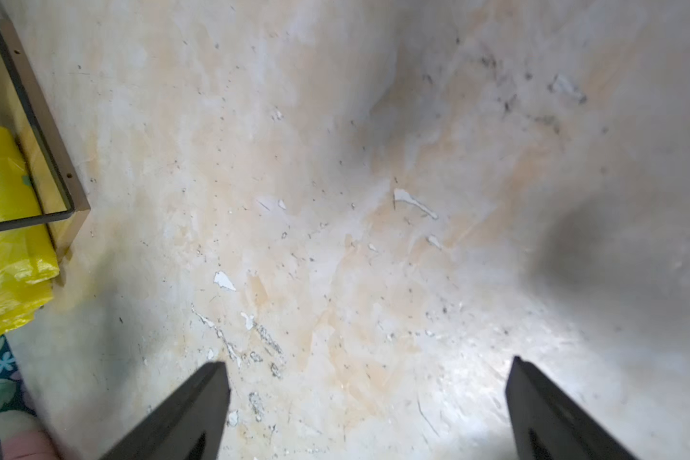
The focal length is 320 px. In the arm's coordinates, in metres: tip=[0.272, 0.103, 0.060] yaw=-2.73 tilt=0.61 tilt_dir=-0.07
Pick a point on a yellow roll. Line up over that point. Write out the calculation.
Yellow roll: pixel (15, 256)
Where the gripper would land: (424, 301)
Gap right in the picture ~ -0.384 m
Gap up in the picture ~ -0.045 m, after correcting for the viewing angle (in raw pixels, the point is above the landing spot)
Picture right, in the arm's axes = (cos(yaw), sin(yaw)) = (cos(-2.73), sin(-2.73)) = (-0.916, -0.400)
Picture up, in the arm's axes = (-sin(yaw), cos(yaw)) = (0.400, -0.916)
Move = gap right * picture right + gap up * picture up = -0.384 * (-0.916, -0.400) + (-0.045) * (0.400, -0.916) = (0.334, 0.195) m
New position = tip + move = (0.272, 0.103) + (0.334, 0.195) = (0.606, 0.298) m
Distance to move = sqrt(0.334**2 + 0.195**2) = 0.387 m
Lined up already (within 0.02 m)? 0.387 >= 0.02, so no
